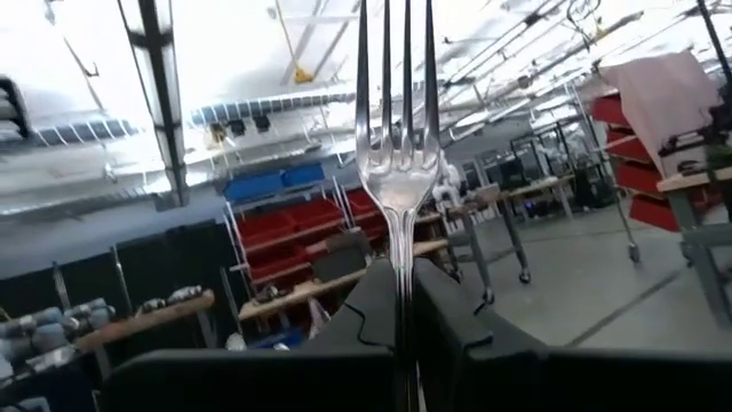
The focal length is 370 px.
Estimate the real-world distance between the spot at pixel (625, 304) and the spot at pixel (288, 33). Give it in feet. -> 11.5 ft.
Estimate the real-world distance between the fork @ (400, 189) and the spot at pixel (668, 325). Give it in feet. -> 8.9 ft.
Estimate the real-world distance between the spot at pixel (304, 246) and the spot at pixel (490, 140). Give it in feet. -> 10.8 ft.
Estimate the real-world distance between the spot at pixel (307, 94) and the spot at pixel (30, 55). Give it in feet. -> 7.8 ft.
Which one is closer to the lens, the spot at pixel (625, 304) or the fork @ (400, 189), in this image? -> The fork @ (400, 189).
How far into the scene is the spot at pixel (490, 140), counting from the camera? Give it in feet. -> 17.7 ft.
